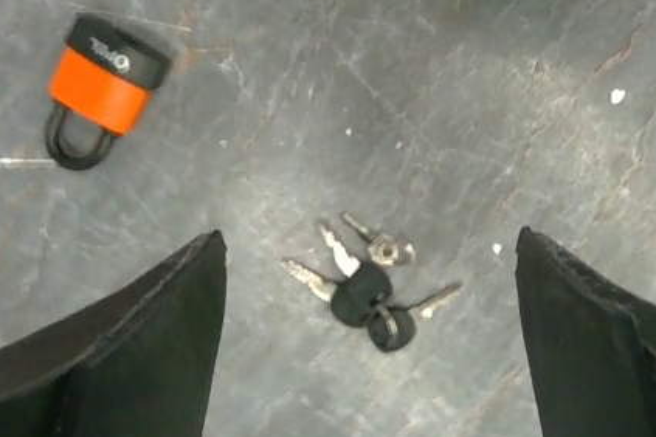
Question: If a tracker's offset is estimated x minus true x (rightward positive), and it put the estimate on the key seen at (391, 253) when the truth was the orange padlock, is the offset positive or negative?
Answer: positive

Question: To grab the key seen at (391, 253) from the side while staying clear of the orange padlock, approach from its left or right side, camera's view?
Answer: right

